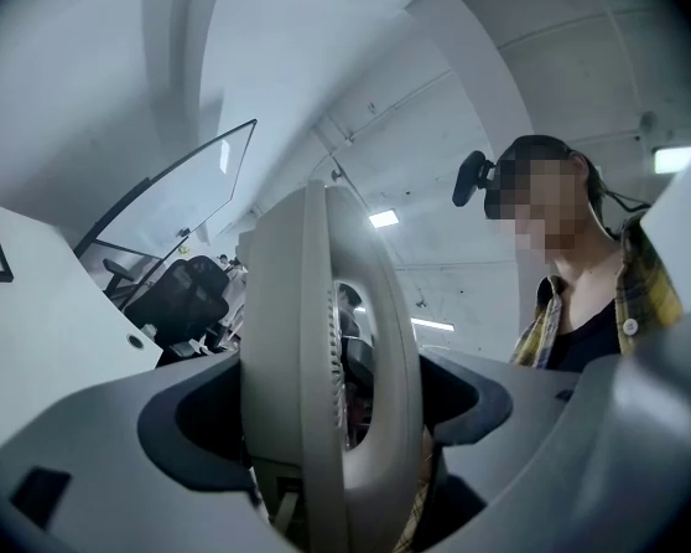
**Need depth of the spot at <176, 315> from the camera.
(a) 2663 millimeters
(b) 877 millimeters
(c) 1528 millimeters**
(b)

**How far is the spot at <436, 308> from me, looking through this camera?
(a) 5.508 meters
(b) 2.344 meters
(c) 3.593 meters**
(c)

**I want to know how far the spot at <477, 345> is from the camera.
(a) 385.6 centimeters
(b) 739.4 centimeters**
(a)

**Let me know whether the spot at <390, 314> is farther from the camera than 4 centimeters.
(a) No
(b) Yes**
(b)

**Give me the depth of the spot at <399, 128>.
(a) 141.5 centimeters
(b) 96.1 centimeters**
(a)

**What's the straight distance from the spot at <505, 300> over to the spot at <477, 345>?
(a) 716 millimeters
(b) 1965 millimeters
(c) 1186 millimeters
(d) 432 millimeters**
(b)

